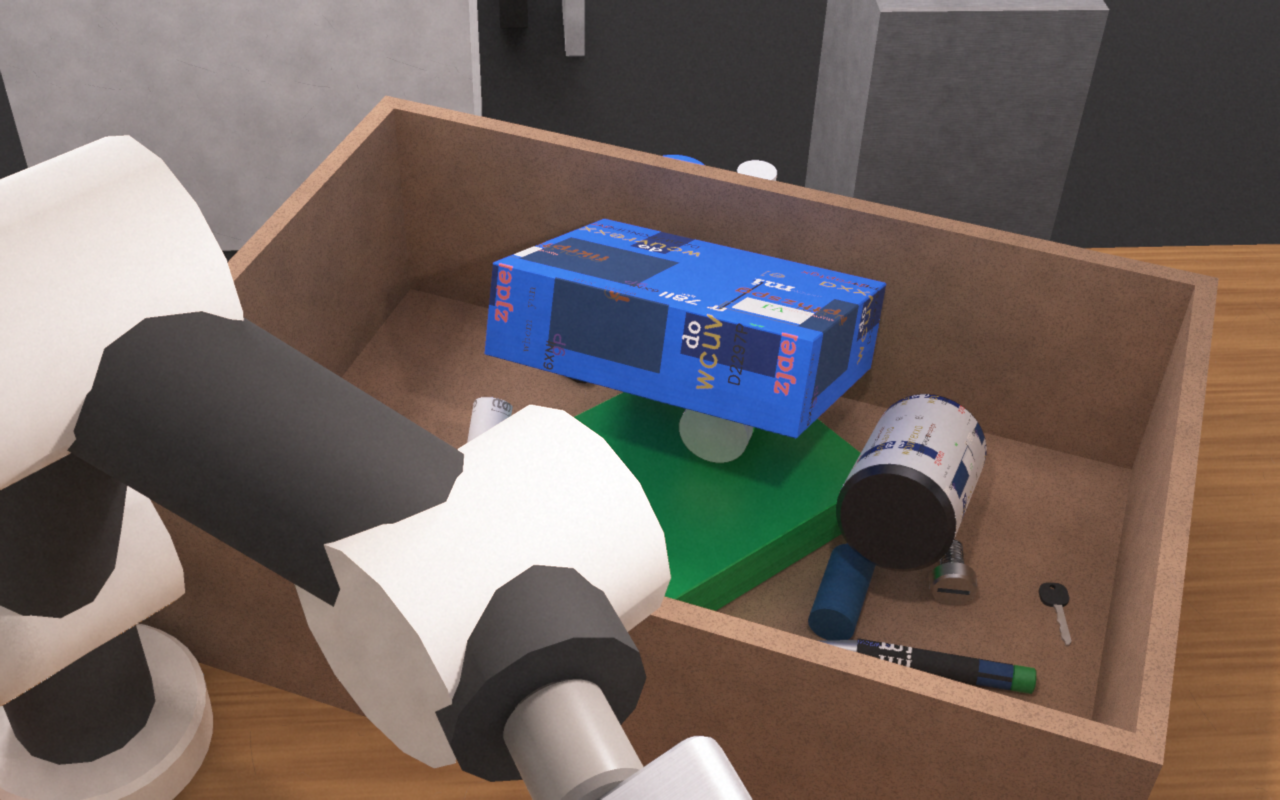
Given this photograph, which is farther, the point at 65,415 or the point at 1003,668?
the point at 1003,668

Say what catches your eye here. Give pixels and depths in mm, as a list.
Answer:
- can (912, 483): 901 mm
- cylinder (841, 594): 955 mm

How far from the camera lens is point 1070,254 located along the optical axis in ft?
3.281

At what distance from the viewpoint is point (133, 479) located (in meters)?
0.564

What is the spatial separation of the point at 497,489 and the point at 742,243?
53.9 cm

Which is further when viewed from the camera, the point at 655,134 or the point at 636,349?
the point at 655,134

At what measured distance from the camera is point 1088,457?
1097 millimetres

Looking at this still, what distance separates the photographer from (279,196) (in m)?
2.443

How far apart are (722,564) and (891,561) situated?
0.106 m

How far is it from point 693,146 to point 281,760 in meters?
2.042

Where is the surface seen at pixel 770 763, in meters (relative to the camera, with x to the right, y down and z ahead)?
(0.069, 0.193, 0.805)

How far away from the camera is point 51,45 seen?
2.238 meters

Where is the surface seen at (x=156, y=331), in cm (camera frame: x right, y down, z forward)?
(-17.5, -2.5, 55.0)

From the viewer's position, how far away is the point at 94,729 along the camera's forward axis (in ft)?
2.725

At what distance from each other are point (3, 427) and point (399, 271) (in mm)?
679

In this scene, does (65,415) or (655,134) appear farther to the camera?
(655,134)

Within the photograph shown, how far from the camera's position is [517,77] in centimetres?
295.8

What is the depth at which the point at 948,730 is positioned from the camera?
2.423 feet
